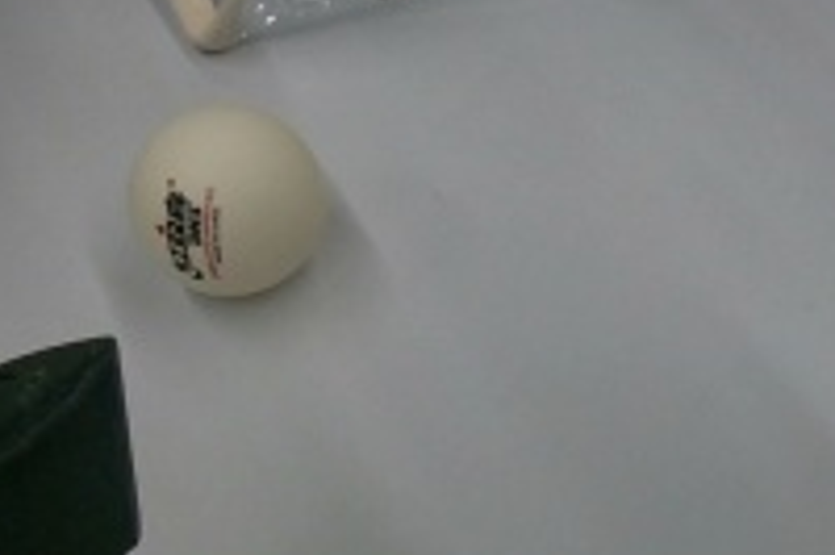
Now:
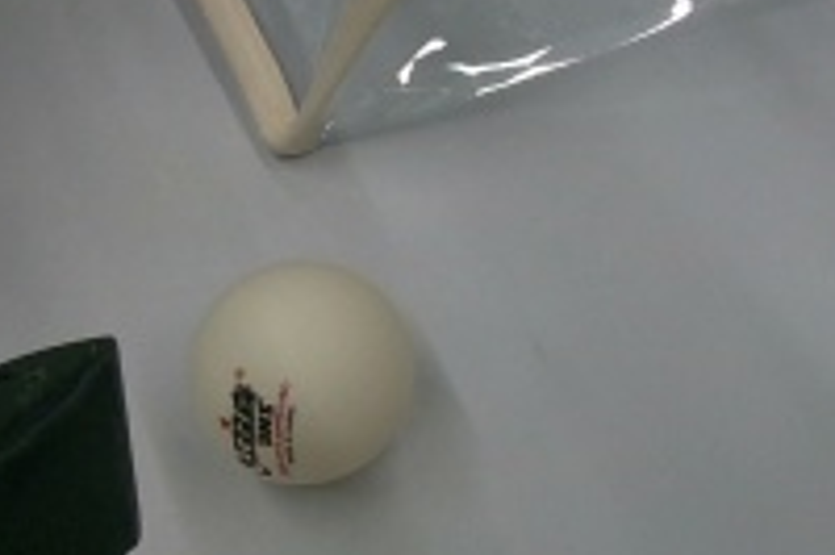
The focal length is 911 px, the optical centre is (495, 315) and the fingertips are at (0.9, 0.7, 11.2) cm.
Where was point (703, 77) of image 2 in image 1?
out of view
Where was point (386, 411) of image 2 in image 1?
[304, 231]
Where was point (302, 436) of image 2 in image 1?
[228, 240]
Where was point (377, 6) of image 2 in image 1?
out of view
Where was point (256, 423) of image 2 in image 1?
[187, 224]
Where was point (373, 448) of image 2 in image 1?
[294, 262]
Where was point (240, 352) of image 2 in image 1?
[171, 169]
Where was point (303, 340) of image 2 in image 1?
[226, 162]
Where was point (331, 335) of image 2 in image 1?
[252, 161]
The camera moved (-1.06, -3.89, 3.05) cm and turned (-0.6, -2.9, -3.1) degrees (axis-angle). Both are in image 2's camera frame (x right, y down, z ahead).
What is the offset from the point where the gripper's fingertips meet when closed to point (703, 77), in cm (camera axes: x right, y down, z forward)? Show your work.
In image 1: out of view, so can't triangulate
Estimated depth ≈ 23.7 cm
Right of the camera = (x - centre x) * depth / focal length = (703 - 495) * 23.7 / 911 = 5.4 cm
Down from the camera = (y - centre y) * depth / focal length = (77 - 315) * 23.7 / 911 = -6.2 cm
From the fingertips = (right, down, depth) - fingertips = (5.4, -6.2, 23.7) - (0.9, 0.7, 11.2) = (4.5, -6.9, 12.5) cm
Between the fingers? no
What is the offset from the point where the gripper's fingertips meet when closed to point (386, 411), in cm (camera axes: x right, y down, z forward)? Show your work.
In image 1: (304, 231)
Lens distortion: small
Corrected for the turn = (304, 231) rotated by (0.6, 2.9, 3.1) degrees = (356, 213)
Disparity in y = 213 - 411 = -198 px
Pixels from centre = 213 - 315 = -102 px
Depth = (focal length * move down - pixels from centre * move ahead) / disparity = (911 * (-3.89) - (-102) * 3.05) / (-198) = (-3543.79 - (-311.1)) / (-198) = -3232.69 / (-198) = 16.3 cm
Right of the camera = (x - centre x) * depth / focal length = (386 - 495) * 16.3 / 911 = -2.0 cm
Down from the camera = (y - centre y) * depth / focal length = (411 - 315) * 16.3 / 911 = 1.7 cm
From the fingertips = (right, down, depth) - fingertips = (-2.0, 1.7, 16.3) - (0.9, 0.7, 11.2) = (-2.9, 1.0, 5.1) cm
Between the fingers? no
